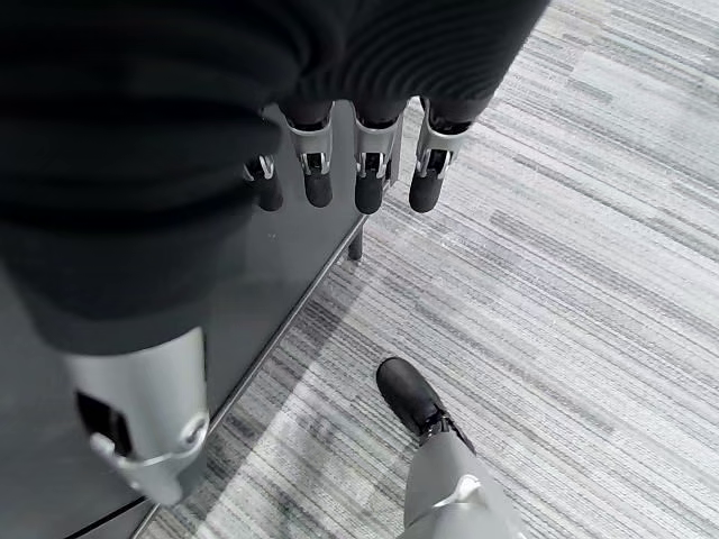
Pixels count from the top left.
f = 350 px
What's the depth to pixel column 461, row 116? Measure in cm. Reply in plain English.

From where the picture was taken, pixel column 461, row 116 is about 8.6 centimetres away.

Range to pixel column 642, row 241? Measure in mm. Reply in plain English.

From where the picture was taken, pixel column 642, row 241 is about 587 millimetres away.

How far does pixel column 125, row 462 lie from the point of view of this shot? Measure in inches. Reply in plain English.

Measured from the camera, pixel column 125, row 462 is 3.6 inches away.

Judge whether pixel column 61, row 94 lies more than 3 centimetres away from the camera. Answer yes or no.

Yes.

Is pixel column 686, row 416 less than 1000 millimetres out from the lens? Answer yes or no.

Yes.

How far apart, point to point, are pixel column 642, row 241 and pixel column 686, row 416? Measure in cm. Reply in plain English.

distance from pixel column 642, row 241 to pixel column 686, row 416 is roughly 27.2 centimetres

